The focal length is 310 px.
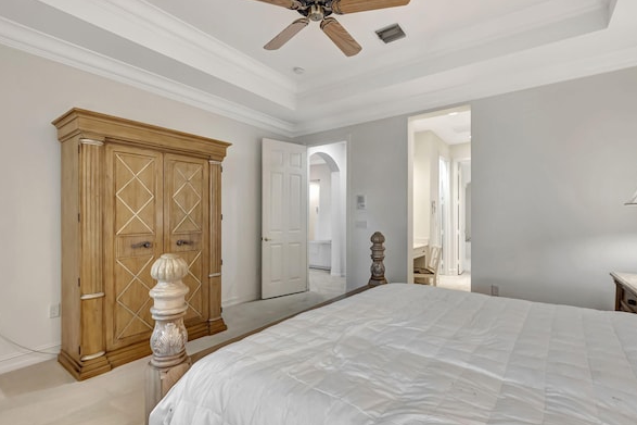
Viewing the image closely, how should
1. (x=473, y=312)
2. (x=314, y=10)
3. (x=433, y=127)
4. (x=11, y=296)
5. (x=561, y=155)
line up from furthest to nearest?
(x=433, y=127) > (x=561, y=155) > (x=11, y=296) > (x=314, y=10) > (x=473, y=312)

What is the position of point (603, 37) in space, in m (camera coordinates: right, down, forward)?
(2.35, -1.44, 2.52)

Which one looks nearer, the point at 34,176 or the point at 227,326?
the point at 34,176

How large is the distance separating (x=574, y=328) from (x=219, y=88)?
3.71 meters

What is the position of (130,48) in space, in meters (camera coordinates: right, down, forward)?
(-1.63, -1.42, 2.72)

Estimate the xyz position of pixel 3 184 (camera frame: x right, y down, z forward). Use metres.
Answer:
(-2.47, -0.22, 2.48)

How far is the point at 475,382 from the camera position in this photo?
956 millimetres

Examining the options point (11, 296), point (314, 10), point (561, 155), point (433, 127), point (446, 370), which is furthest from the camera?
point (433, 127)

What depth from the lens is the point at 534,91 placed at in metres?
3.09

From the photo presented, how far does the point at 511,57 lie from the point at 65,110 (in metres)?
4.06

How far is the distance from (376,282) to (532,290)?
178cm

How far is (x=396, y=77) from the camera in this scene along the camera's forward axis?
3.42 meters

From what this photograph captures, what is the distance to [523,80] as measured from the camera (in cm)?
312

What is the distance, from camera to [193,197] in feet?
10.3

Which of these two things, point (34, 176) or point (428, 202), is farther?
point (428, 202)

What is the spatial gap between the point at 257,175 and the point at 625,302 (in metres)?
4.09

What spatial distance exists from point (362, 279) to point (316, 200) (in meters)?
3.61

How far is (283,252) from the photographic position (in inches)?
185

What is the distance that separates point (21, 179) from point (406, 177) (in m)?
3.82

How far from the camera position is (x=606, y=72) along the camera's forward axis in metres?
2.77

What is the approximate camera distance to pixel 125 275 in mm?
2625

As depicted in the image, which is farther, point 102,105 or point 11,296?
point 102,105

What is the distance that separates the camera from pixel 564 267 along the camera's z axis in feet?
9.62
